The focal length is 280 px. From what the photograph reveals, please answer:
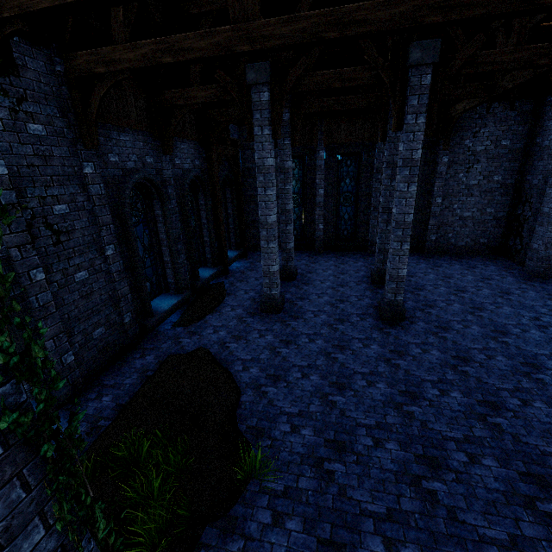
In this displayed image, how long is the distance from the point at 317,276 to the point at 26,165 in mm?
10354

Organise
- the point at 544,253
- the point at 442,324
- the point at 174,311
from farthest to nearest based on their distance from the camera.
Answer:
the point at 544,253, the point at 174,311, the point at 442,324

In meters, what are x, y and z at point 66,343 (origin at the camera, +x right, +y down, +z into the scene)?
(-4.54, 1.47, 5.99)

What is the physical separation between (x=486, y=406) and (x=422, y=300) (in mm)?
4960

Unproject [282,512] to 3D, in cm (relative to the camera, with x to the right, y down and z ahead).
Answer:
(9, 342, 399)

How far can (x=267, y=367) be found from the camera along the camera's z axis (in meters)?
6.96

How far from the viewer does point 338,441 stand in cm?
500

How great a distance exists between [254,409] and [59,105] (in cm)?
747

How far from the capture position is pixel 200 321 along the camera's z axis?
30.7 ft

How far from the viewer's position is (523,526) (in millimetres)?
3717

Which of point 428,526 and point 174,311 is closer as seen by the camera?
point 428,526

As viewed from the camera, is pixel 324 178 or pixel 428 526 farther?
pixel 324 178

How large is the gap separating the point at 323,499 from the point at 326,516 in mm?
211

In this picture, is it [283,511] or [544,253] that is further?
[544,253]

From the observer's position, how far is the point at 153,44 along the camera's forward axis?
5.14 meters

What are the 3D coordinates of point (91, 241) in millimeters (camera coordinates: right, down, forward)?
(-4378, -831, 6562)

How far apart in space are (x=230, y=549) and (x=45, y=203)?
6698 millimetres

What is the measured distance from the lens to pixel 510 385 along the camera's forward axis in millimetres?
6086

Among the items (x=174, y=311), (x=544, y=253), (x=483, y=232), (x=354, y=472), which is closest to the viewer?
(x=354, y=472)

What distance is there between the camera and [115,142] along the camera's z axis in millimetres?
7113

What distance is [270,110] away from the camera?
7.62m

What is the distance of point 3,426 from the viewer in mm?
1621

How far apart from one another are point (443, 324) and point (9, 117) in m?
11.4
